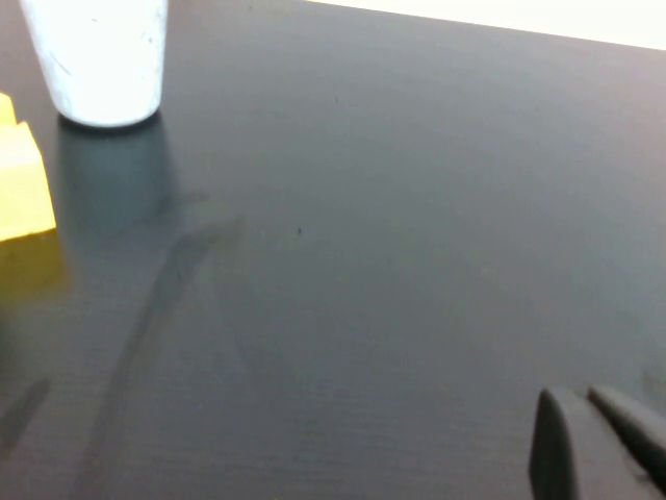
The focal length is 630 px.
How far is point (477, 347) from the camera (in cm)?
26.5
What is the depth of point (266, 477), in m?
0.208
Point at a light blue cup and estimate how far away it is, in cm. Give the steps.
Position in the image: (99, 57)
Edge pixels: (40, 64), (163, 64)
Size in pixels = 163 - 40 = 123 px
Actual size: about 6.5 cm
Distance = focal length * actual size / size in pixels = 630 * 6.5 / 123 = 33.3 cm
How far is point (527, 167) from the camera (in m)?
0.385
